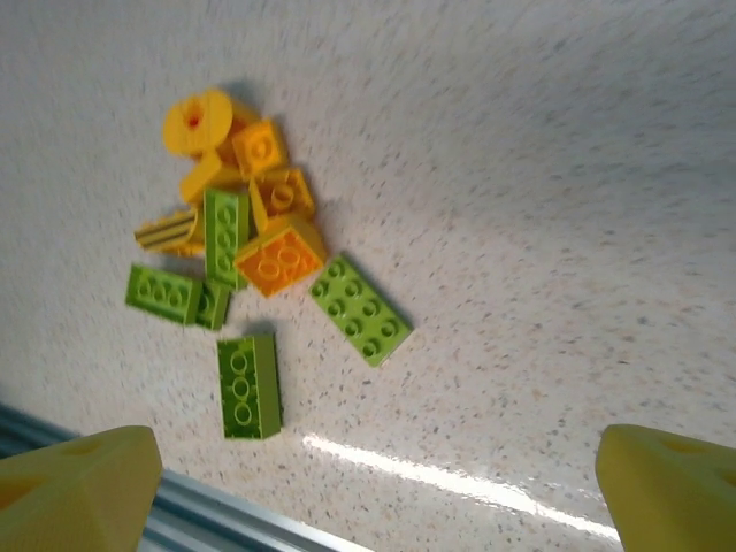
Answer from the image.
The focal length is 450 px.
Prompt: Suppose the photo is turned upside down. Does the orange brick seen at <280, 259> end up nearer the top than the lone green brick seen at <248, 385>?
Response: no

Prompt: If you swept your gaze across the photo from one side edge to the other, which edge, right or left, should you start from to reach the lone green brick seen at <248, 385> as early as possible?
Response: left

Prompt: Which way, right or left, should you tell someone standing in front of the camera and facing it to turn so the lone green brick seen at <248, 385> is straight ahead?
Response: right

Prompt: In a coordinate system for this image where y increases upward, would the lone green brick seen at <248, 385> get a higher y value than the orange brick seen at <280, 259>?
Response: no

